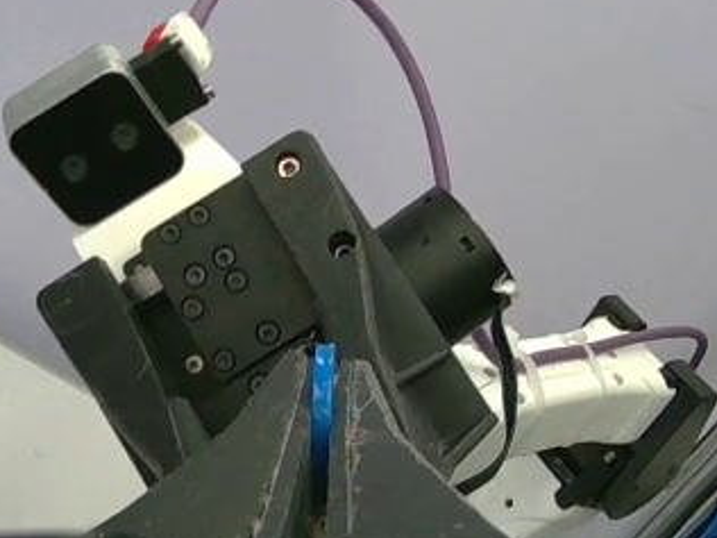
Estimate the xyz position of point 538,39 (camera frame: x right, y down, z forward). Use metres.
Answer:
(0.155, -0.197, 0.766)

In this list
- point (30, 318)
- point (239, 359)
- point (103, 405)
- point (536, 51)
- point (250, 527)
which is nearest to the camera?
point (250, 527)

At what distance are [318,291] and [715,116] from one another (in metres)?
0.628

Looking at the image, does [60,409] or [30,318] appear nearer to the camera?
[60,409]

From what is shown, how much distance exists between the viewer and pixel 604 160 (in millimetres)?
794

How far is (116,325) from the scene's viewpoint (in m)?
0.246

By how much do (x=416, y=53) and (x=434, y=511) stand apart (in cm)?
74.1

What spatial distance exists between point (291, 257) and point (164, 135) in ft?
0.191

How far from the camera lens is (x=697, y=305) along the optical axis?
0.829 meters

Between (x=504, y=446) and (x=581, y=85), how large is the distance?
16.61 inches

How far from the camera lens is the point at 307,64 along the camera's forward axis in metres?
0.813

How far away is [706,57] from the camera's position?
2.446 feet

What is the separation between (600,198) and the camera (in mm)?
809

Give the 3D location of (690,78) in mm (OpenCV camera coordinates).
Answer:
(282, -161, 754)

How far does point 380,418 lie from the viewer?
0.111 m

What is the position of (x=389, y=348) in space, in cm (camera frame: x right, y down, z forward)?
(0.8, 2.2, 24.3)

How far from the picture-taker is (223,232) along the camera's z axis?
0.265m

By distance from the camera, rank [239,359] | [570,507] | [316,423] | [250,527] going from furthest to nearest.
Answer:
[570,507] → [239,359] → [316,423] → [250,527]

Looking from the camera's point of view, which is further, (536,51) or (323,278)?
(536,51)

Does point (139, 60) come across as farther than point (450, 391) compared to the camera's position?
Yes

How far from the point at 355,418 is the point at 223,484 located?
2.5 cm

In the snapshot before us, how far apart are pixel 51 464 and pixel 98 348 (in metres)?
0.653

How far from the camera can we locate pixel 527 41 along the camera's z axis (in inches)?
30.27
